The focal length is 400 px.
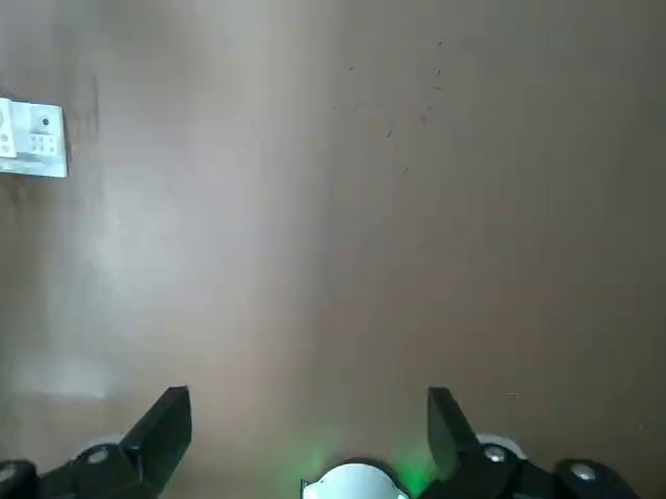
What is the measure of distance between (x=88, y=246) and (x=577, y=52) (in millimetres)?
748

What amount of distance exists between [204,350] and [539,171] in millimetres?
579

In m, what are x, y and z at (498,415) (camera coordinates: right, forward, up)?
(0.274, 0.666, -0.273)

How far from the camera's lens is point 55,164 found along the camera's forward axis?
1.906 feet

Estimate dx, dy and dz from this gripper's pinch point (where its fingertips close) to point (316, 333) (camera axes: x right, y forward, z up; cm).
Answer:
(-1.9, 48.4, -7.5)

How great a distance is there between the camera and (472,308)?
24.41 inches

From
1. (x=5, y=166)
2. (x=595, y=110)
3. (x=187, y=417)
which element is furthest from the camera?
(x=5, y=166)

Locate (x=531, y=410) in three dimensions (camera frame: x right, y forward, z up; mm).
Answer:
(326, 662, -263)

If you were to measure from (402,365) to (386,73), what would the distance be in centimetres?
44.0

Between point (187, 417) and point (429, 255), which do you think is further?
point (429, 255)

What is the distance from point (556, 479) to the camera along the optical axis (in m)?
0.09

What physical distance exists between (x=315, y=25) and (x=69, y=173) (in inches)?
16.27

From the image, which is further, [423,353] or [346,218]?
[423,353]

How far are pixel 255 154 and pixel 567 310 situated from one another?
525mm

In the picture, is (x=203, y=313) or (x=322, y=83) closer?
(x=322, y=83)

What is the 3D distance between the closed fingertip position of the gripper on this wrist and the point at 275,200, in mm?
459

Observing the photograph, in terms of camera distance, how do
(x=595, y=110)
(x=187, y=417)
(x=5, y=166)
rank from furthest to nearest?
(x=5, y=166), (x=595, y=110), (x=187, y=417)

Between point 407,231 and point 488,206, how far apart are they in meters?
0.12

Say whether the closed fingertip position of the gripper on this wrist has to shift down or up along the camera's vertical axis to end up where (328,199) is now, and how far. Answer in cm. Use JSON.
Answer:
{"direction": "up", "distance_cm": 13.0}

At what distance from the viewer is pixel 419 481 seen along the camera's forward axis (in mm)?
705

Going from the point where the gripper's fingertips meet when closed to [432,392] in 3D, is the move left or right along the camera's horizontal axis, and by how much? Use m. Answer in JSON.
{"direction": "right", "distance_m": 0.043}

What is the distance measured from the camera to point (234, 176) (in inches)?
22.90

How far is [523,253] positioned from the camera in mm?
595

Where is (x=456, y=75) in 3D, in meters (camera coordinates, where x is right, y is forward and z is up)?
(0.164, 0.538, 0.236)

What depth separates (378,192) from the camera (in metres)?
0.58

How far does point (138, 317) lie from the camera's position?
2.110 ft

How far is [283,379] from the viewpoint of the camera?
66.3cm
